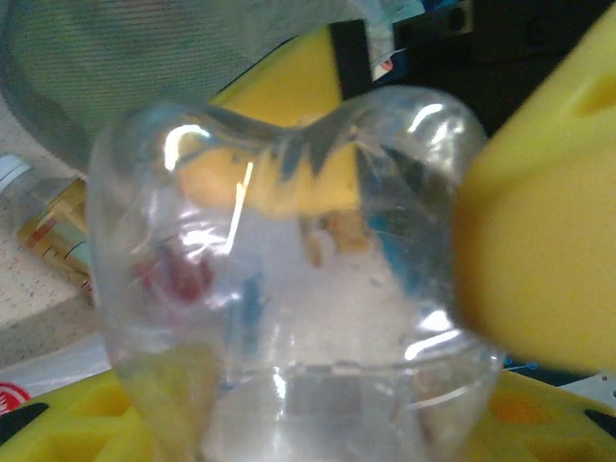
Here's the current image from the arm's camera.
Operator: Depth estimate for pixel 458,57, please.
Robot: 11.6 cm.
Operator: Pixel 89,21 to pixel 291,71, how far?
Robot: 20.9 cm.
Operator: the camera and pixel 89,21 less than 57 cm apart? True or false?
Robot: True.
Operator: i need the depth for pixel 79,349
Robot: 24.5 cm.
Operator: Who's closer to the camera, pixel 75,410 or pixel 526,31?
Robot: Pixel 75,410.
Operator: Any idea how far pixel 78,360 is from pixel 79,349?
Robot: 0.8 cm.
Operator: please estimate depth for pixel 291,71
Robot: 10.9 cm.
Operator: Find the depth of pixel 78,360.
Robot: 24.0 cm.
